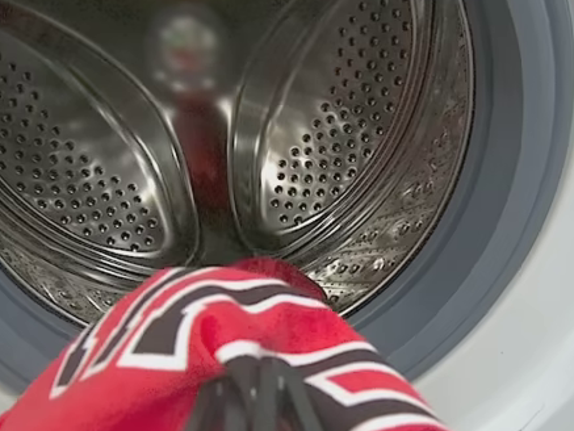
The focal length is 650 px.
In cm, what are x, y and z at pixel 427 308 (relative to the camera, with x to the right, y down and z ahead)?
(7.2, 4.7, 33.0)

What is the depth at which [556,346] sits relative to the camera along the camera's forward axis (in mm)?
345

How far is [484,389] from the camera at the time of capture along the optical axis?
1.151 feet

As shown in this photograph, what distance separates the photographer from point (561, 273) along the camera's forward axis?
33.0 centimetres

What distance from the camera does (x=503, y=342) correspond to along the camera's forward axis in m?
0.34

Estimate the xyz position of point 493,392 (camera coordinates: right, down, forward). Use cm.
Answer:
(11.3, 9.7, 35.2)

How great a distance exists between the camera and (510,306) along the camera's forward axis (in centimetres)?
33.4

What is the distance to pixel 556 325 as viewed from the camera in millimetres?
341

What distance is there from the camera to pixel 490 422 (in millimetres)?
356

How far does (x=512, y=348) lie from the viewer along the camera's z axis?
1.126ft

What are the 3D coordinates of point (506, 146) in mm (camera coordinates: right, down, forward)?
(102, -32, 305)

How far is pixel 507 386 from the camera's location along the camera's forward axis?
0.35m
